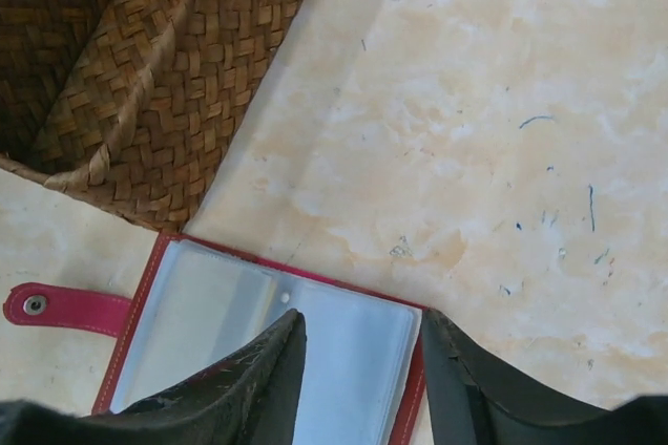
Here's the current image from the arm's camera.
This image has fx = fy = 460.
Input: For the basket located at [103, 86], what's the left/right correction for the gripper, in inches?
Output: 6.0 inches to the left.
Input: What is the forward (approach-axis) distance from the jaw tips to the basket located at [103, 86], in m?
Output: 0.161 metres.
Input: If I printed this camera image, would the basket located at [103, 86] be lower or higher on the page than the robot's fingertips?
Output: Higher.
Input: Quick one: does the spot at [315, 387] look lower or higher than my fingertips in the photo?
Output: Lower.
